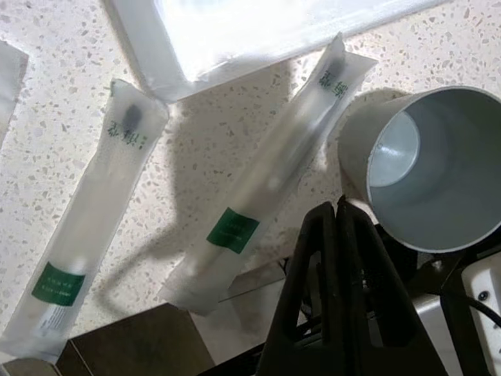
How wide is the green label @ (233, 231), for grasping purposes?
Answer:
Roughly 26 millimetres.
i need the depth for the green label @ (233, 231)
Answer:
Roughly 293 millimetres.
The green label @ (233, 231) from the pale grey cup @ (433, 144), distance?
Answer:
Roughly 146 millimetres.
